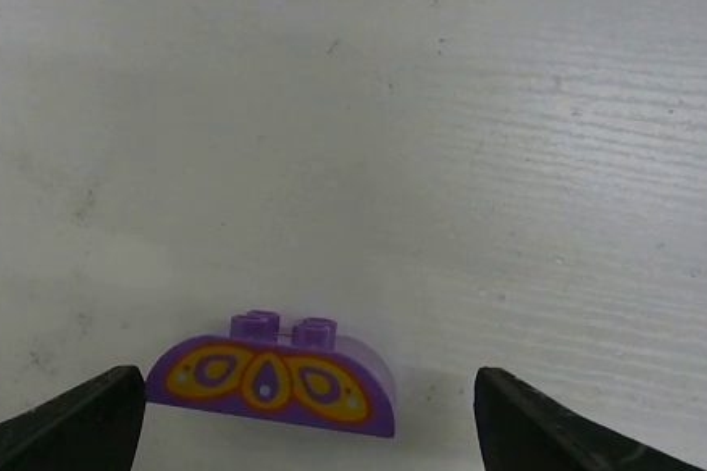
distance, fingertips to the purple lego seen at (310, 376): 2 millimetres
